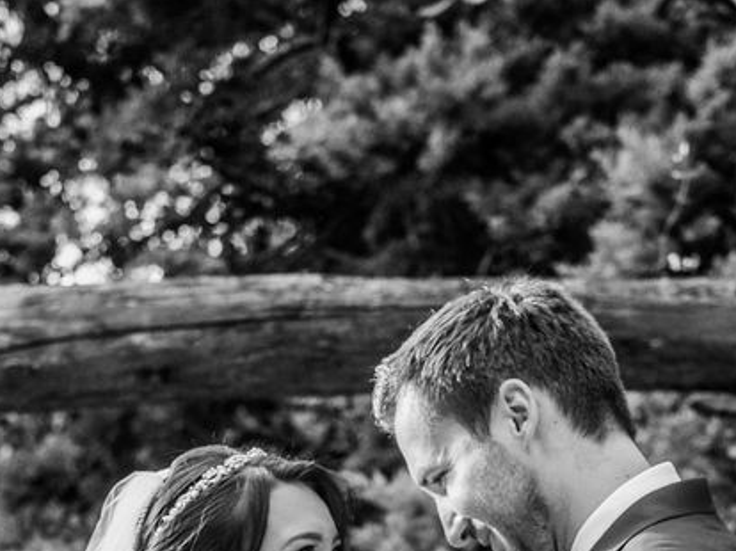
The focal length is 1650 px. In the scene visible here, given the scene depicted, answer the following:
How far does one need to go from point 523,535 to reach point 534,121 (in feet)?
19.6

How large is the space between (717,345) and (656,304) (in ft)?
0.84

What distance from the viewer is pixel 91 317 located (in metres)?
5.35

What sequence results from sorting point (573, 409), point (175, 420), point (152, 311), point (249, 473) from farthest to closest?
1. point (175, 420)
2. point (152, 311)
3. point (249, 473)
4. point (573, 409)

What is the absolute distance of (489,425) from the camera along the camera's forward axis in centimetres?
268

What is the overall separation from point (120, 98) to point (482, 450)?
6.63 m

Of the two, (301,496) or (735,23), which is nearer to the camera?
(301,496)

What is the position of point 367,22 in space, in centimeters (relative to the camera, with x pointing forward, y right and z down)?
(904, -1, -139)

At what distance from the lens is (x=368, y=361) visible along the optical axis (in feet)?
18.1

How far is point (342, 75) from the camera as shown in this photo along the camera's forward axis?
28.3ft

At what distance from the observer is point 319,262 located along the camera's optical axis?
8.85m

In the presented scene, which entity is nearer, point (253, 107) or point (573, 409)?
point (573, 409)

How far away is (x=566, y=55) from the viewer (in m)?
8.65

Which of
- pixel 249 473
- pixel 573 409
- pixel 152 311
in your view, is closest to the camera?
pixel 573 409

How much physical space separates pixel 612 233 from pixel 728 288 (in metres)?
1.70

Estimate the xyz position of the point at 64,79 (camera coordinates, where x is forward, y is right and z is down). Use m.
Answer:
(9.08, -1.66, -1.08)

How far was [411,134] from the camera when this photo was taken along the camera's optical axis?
842 cm

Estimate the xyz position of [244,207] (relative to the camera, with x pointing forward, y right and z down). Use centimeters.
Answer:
(897, -67, -37)

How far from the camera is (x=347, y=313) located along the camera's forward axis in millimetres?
5504

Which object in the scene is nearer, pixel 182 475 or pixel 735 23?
pixel 182 475

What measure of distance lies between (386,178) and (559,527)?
6012 mm

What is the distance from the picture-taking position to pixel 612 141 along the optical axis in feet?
27.4

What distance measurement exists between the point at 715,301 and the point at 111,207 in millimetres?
3551
